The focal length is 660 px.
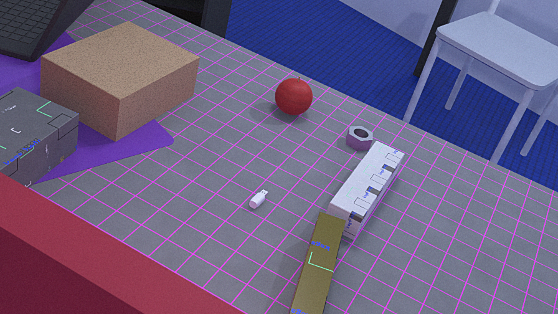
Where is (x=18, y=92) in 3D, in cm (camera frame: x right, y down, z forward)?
(-33.8, -8.4, 86.2)

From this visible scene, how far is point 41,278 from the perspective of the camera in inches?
8.82

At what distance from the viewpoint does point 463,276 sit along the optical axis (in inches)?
34.19

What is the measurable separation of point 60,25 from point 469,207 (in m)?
0.696

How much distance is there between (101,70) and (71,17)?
233 millimetres

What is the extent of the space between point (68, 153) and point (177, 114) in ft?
0.645

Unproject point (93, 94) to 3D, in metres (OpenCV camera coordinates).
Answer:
(-0.253, -0.085, 0.905)

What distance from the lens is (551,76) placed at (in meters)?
2.304

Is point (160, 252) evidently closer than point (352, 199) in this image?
Yes

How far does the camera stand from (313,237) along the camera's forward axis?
79.8cm

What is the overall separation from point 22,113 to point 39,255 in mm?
663

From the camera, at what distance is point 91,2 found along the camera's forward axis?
1.231 meters

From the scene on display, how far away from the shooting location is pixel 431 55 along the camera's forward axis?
2.463m

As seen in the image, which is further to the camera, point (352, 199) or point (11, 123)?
point (352, 199)

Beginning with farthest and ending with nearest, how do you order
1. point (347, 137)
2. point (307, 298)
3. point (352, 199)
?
point (347, 137)
point (352, 199)
point (307, 298)

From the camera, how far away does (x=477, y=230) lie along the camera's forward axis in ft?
3.133

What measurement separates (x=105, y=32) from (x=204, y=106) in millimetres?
188

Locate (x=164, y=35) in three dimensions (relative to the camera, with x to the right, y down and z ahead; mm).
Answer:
(-207, -219, 1205)

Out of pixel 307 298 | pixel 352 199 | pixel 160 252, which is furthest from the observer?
pixel 352 199

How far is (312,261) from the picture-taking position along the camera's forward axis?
76.5 cm

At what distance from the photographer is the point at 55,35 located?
107.2 centimetres

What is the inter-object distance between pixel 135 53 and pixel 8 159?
0.970ft
